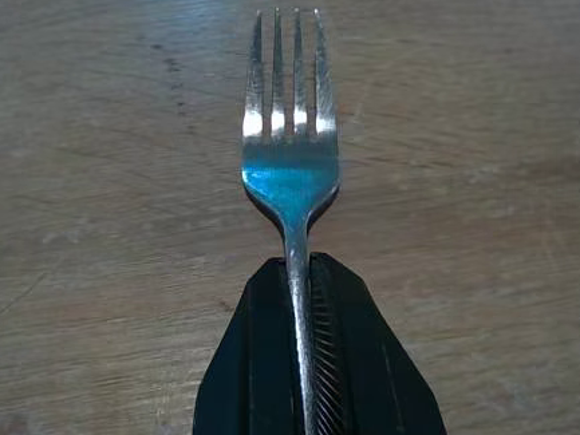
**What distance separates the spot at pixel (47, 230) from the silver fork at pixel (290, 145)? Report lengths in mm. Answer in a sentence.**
It's about 59 millimeters.

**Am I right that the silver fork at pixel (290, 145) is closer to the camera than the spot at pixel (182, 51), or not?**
yes

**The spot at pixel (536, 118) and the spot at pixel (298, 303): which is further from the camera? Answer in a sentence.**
It's the spot at pixel (536, 118).

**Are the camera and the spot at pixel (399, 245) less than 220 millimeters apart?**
yes

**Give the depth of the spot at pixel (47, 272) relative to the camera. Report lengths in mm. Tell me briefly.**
Depth: 116 millimeters.

